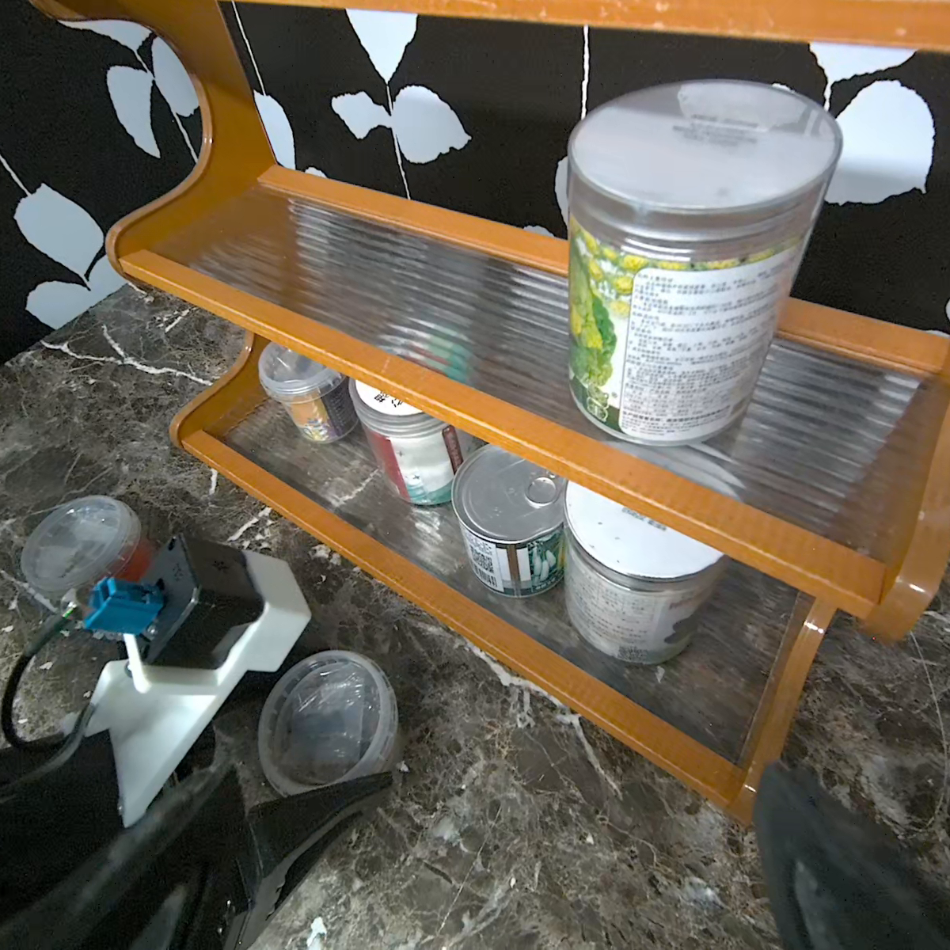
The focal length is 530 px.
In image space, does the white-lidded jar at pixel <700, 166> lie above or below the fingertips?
above
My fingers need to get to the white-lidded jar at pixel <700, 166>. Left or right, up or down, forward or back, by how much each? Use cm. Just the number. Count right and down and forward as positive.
[6.3, -9.7, 12.6]
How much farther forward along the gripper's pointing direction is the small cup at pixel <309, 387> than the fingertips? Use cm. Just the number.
32.4
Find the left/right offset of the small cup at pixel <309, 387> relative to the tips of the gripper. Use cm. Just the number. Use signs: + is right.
-13.8
